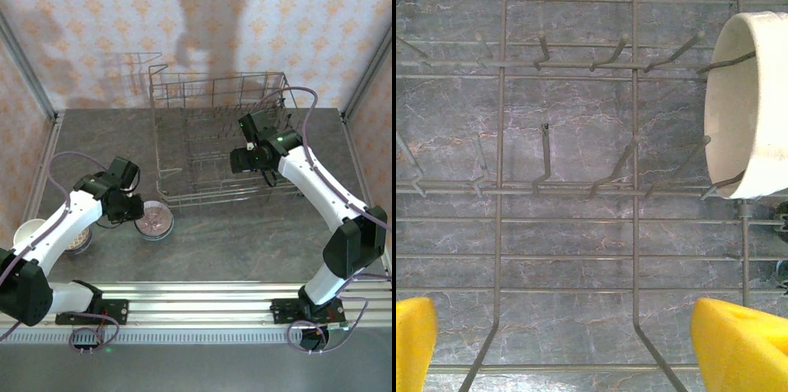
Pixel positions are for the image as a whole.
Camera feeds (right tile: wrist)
Input: Would the gripper still be short of the cream bowl at column 772, row 98 after advancing 2.2 in in the direction it points?
Output: yep
Input: How far to the left or right of where the gripper is pointing is the cream bowl at column 772, row 98, in inches? Tell me briefly.
Output: Roughly 4.0 in to the right.
Input: image from the wrist: is it up or down to get on the cream bowl at column 772, row 98
Answer in a sentence.
Output: Go up.
